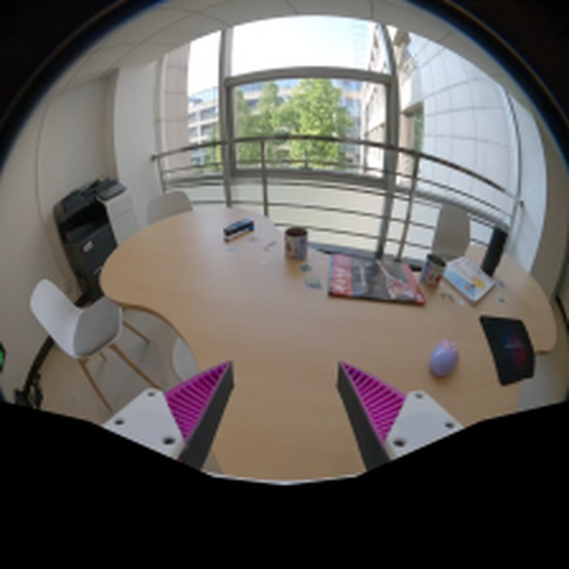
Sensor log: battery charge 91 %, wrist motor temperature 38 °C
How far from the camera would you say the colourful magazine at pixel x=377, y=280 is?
Approx. 600 millimeters
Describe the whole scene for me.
A gripper with pink and black fingers is held over a curved, light wooden table in a bright room. On the table are magazines or other printed items, two cups, a rounded lilac object, a dark mat and a few small items. White chairs stand around it, a dark printer-like machine is at the left, and a large window with a metal railing looks out on trees and buildings.
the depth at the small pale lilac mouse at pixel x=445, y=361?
Approx. 333 millimeters
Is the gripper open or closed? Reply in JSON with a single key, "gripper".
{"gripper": "open"}
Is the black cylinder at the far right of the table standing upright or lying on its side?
The black cylinder is standing upright.
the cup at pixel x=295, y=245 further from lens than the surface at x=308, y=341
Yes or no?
Yes
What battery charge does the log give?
91 %
